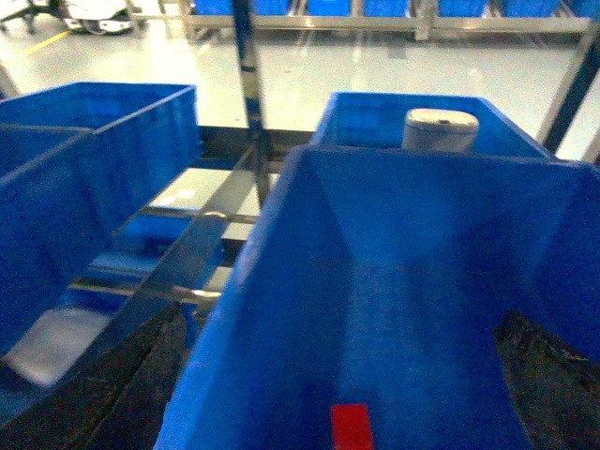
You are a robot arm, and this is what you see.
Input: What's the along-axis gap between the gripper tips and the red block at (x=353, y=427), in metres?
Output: Roughly 0.111 metres.
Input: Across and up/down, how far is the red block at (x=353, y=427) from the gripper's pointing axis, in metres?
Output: Shift 0.029 metres to the right and 0.224 metres down.
